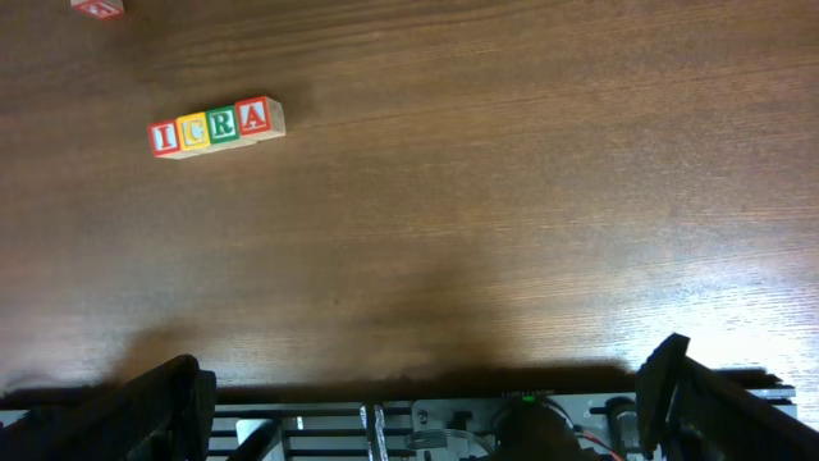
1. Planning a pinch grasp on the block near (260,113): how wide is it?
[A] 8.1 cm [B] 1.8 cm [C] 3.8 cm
[C]
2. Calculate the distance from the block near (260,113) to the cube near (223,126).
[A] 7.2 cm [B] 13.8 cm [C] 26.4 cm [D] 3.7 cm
[D]
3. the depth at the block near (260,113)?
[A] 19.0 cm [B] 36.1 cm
[B]
